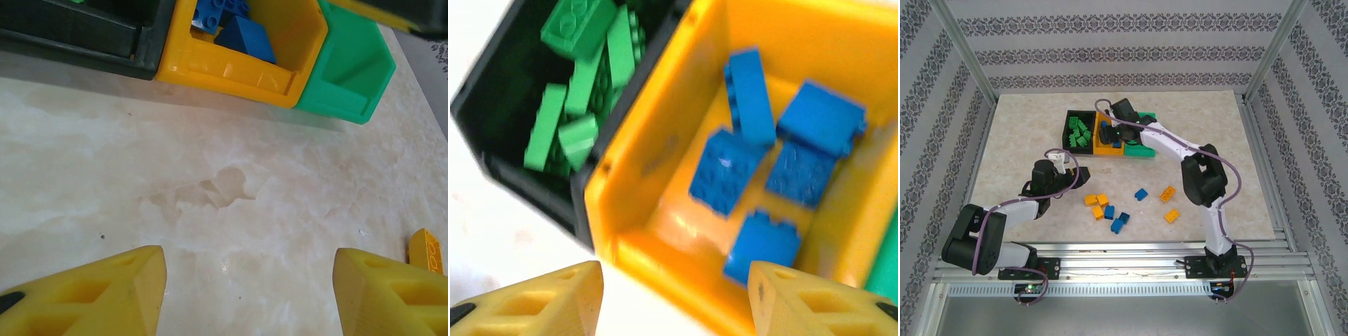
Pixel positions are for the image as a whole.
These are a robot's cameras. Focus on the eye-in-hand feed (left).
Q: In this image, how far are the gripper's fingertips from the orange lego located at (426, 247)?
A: around 29.8 centimeters
